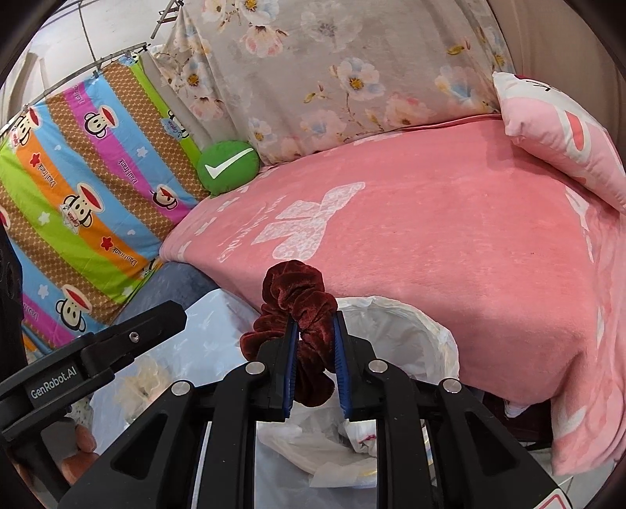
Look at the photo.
Input: Estimate the camera's range to the surface at column 142, row 91. Give it in centimetres. A rough figure will do. Answer in JSON.
Output: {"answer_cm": 79}
Input: What is the depth value of the surface at column 490, row 205 (centimetres)? A rough figure will do. Answer in JSON.
Output: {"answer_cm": 31}
Input: how much deeper in the frame is the surface at column 331, row 115 than the surface at column 265, row 407
Give it in centimetres. A rough figure will do. Answer in JSON.
Output: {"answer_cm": 76}
Input: Could you work out the distance between the surface at column 207, row 242 and the surface at column 265, row 407 (centimetres)? A rough figure will do. Answer in JSON.
Output: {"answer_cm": 78}
Input: The surface at column 418, row 185 and the surface at column 155, row 216: which one is nearer to the camera? Answer in JSON.
Output: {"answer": "surface at column 418, row 185"}
